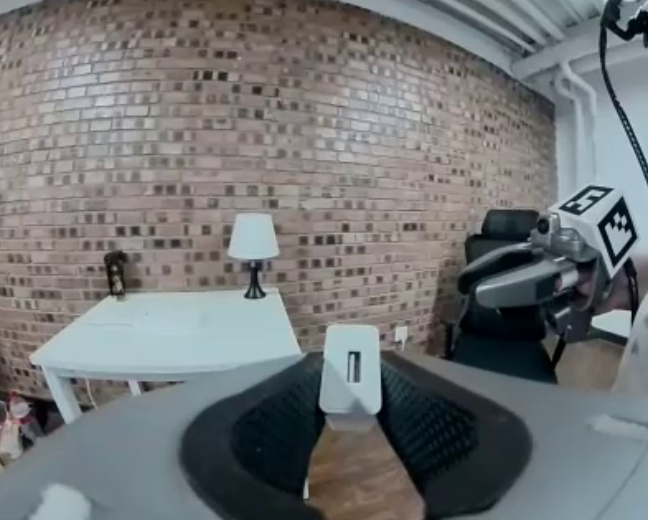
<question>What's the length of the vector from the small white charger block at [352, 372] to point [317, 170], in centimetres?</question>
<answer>Estimated: 112.2 cm.</answer>
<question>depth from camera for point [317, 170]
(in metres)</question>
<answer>It's 1.124 m away.</answer>
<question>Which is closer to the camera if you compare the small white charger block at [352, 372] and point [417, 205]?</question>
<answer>The small white charger block at [352, 372].</answer>
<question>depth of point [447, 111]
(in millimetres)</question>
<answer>Estimated at 1253 mm.</answer>
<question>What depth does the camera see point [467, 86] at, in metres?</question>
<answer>Maybe 1.259 m.</answer>
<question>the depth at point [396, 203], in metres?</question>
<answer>Maybe 1.274 m.</answer>
